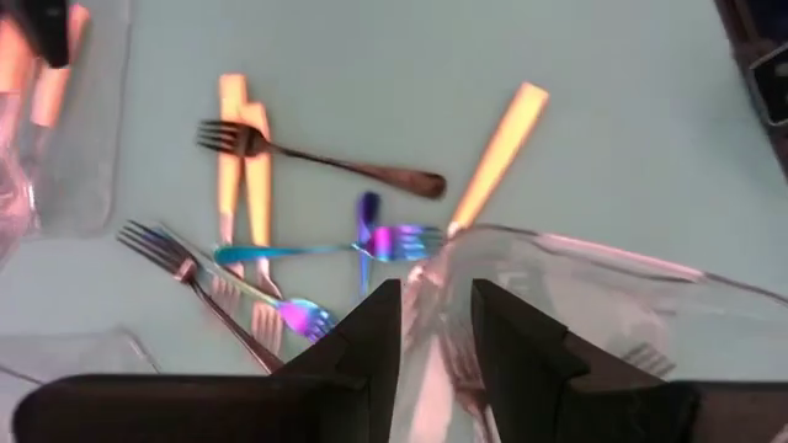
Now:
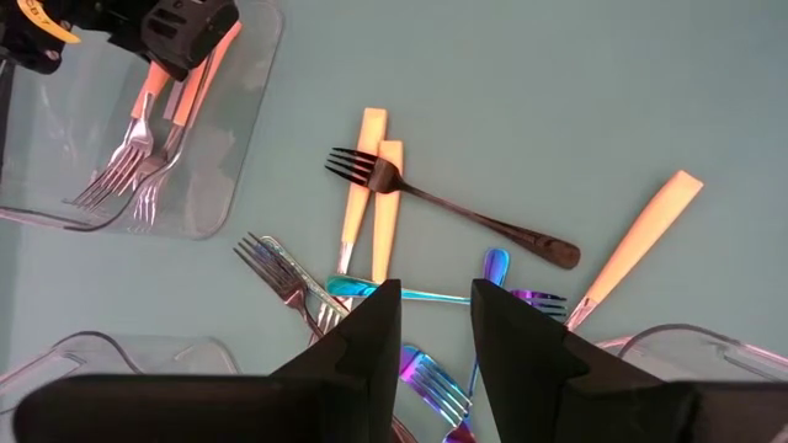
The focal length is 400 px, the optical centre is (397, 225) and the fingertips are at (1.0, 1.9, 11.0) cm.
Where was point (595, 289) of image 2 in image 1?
[461, 213]
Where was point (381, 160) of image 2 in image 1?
[243, 126]
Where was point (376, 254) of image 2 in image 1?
[254, 217]
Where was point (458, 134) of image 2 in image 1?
[318, 85]
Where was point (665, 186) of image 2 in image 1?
[514, 100]
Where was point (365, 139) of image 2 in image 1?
[226, 107]
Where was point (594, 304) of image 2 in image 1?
[463, 229]
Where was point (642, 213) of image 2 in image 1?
[495, 131]
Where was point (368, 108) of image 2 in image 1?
[225, 76]
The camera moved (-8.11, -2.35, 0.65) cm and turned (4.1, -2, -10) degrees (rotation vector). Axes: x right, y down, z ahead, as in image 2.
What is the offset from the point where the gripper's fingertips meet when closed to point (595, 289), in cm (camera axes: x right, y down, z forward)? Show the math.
Match in image 1: (461, 213)
Lens distortion: small
Corrected for the turn = (461, 213) rotated by (-4.1, 2, 10) degrees = (474, 254)
Shift in x = 474 - 595 = -121 px
Pixels from centre = 474 - 397 = 77 px
Depth = (focal length · move right - pixels from centre · move ahead) / shift = (400 · (-8.11) - 77 · 0.65) / (-121) = (-3244 - 50.05) / (-121) = -3294.05 / (-121) = 27.2 cm
Right of the camera = (x - centre x) · depth / focal length = (595 - 397) · 27.2 / 400 = 13.5 cm
Down from the camera = (y - centre y) · depth / focal length = (289 - 225) · 27.2 / 400 = 4.4 cm
Offset = (right, down, depth) - fingertips = (13.5, 4.4, 27.2) - (1.0, 1.9, 11.0) = (12.5, 2.5, 16.2) cm
Between the fingers? no
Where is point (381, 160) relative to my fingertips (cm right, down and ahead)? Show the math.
Match in image 1: (243, 126)
Lens distortion: small
Corrected for the turn = (243, 126) rotated by (-4.1, 2, 10) degrees = (278, 134)
Shift in x = 278 - 381 = -103 px
Pixels from centre = 278 - 397 = -119 px
Depth = (focal length · move right - pixels from centre · move ahead) / shift = (400 · (-8.11) - (-119) · 0.65) / (-103) = (-3244 - (-77.35)) / (-103) = -3166.65 / (-103) = 30.7 cm
Right of the camera = (x - centre x) · depth / focal length = (381 - 397) · 30.7 / 400 = -1.2 cm
Down from the camera = (y - centre y) · depth / focal length = (160 - 225) · 30.7 / 400 = -5.0 cm
Offset = (right, down, depth) - fingertips = (-1.2, -5.0, 30.7) - (1.0, 1.9, 11.0) = (-2.2, -6.9, 19.7) cm
Between the fingers? no
